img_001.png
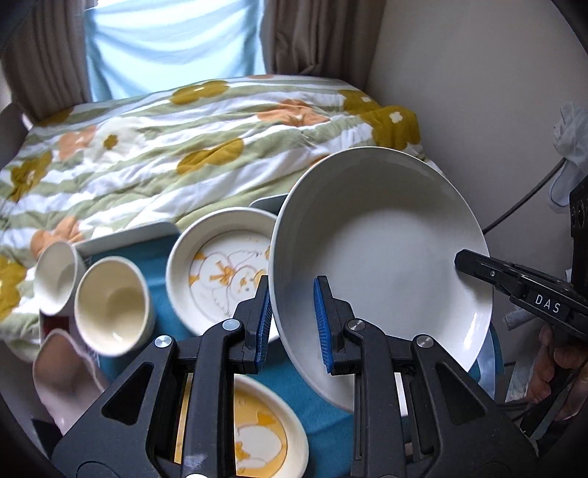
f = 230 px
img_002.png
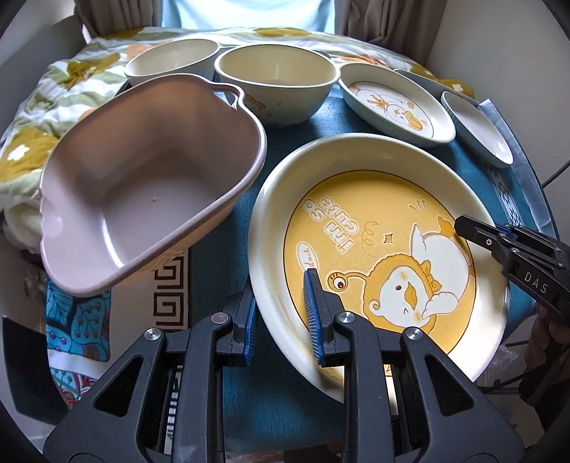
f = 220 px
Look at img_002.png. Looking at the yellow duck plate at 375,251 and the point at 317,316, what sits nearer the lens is the point at 317,316.
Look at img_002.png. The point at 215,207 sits three inches from the camera.
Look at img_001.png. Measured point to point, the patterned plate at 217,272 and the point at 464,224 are ten inches apart.
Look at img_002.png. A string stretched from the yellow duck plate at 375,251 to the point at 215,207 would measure four inches.
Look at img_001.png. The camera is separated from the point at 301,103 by thirty-one inches.
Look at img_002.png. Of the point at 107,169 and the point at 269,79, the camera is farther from the point at 269,79.
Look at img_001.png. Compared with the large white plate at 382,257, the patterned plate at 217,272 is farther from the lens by five inches.
